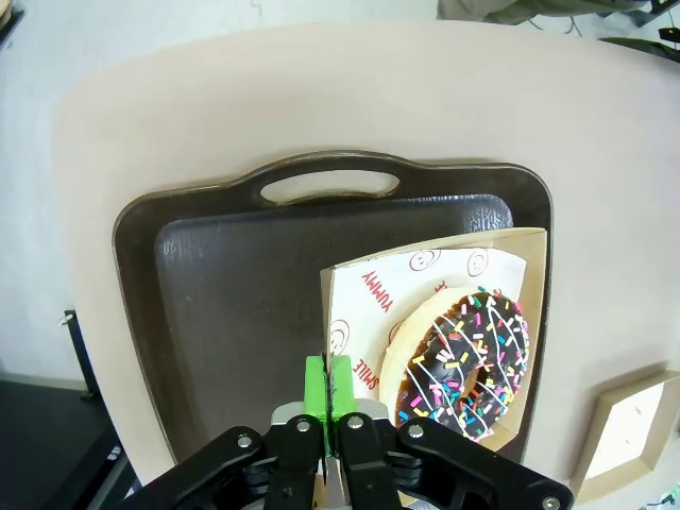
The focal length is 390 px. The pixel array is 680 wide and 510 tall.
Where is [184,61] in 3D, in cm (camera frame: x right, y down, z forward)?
(-10.7, -13.7, 22.6)

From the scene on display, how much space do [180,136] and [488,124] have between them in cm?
21.1

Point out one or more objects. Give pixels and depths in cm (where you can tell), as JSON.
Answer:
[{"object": "sprinkled donut", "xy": [468, 362], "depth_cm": 17.1}, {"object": "box", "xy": [539, 299]}]

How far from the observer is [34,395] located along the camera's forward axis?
107.4 centimetres

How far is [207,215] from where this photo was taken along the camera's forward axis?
0.242 metres

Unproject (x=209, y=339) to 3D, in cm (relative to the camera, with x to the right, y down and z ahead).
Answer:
(-9.4, 5.8, 26.4)

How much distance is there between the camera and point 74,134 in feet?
0.763

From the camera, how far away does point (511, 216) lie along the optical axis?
24.9 centimetres

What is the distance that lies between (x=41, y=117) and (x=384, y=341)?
1444 millimetres

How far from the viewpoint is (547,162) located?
247 mm

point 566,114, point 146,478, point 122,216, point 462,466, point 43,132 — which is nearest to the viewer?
point 462,466

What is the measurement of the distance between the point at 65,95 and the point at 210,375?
0.249 metres

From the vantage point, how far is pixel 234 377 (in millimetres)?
271

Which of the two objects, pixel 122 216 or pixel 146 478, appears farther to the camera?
pixel 146 478

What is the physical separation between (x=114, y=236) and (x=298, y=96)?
15.0 centimetres

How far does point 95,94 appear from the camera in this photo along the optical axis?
0.227 metres

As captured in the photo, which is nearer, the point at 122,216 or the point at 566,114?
the point at 122,216

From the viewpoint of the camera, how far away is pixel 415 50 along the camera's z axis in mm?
229
